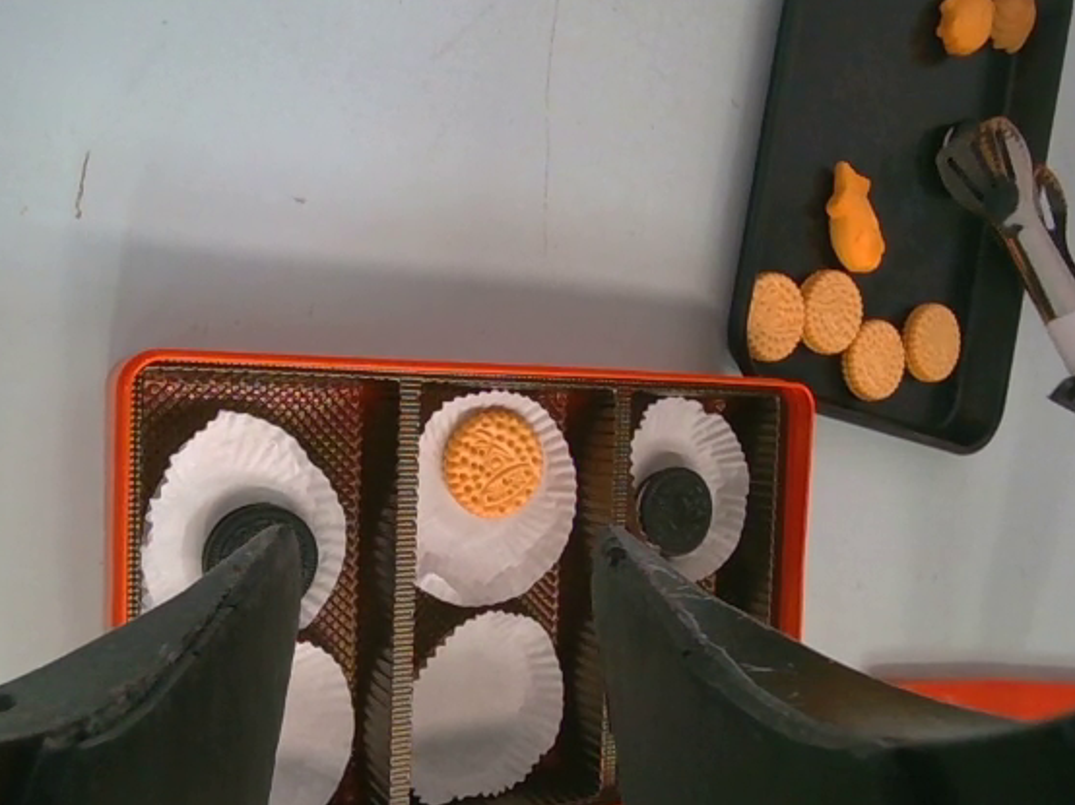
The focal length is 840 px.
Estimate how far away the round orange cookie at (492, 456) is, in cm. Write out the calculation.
True size ≈ 5.0 cm
Opposite edges: (492, 408), (492, 516)
Size in pixels = 516 − 408 = 108 px
Depth = focal length × true size / size in pixels = 840 × 5.0 / 108 = 38.9 cm
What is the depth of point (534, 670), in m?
0.394
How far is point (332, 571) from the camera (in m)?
0.350
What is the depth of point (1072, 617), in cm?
63.1
